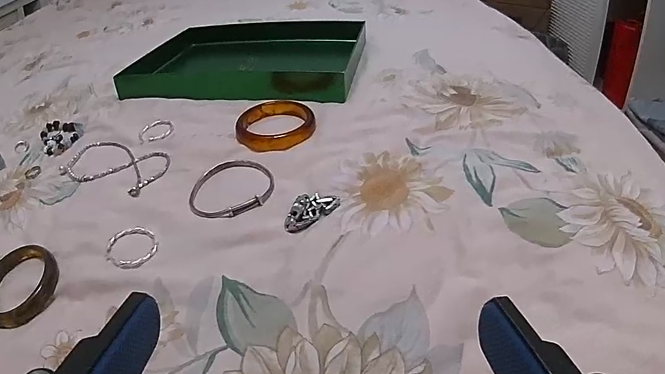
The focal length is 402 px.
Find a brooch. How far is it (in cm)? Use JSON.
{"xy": [308, 211], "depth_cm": 28.5}
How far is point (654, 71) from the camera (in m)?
1.014
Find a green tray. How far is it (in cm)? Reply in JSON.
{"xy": [239, 81], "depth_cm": 42.3}
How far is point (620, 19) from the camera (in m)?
1.103
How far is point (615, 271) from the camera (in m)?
0.209
